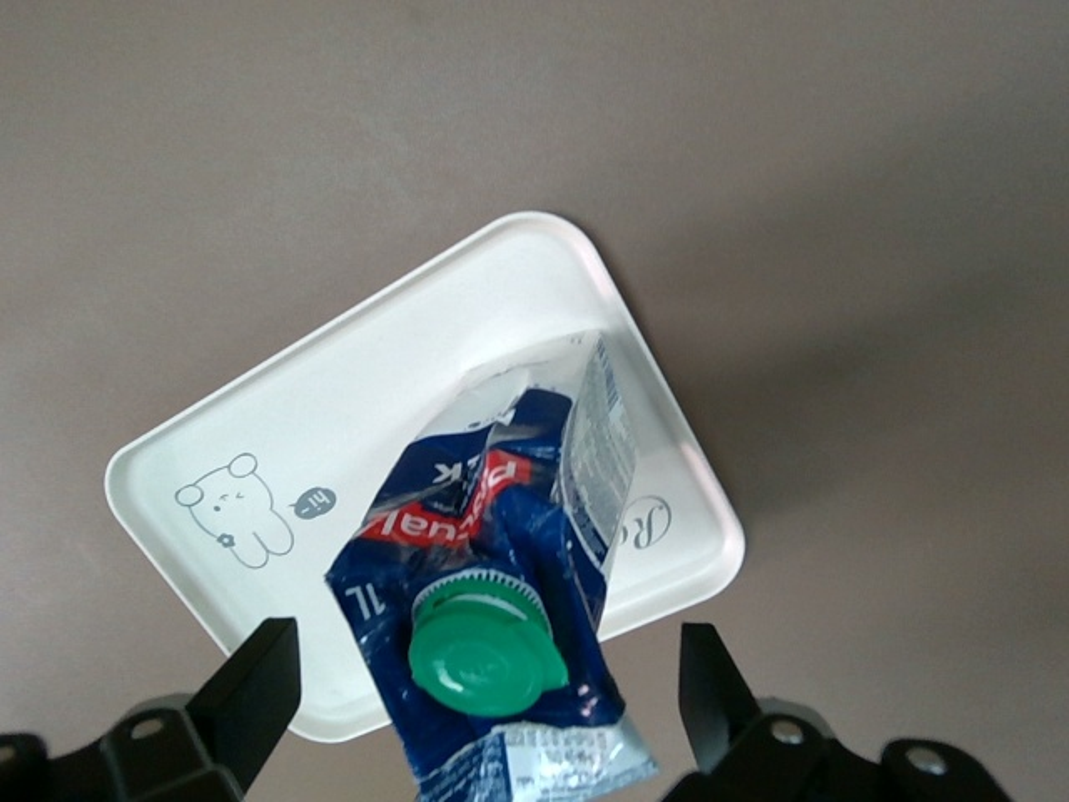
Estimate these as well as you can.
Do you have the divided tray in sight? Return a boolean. false
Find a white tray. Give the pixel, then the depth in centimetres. 403,418, 33.4 cm
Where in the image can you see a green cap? 481,657
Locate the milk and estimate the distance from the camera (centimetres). 501,568, 13.8 cm
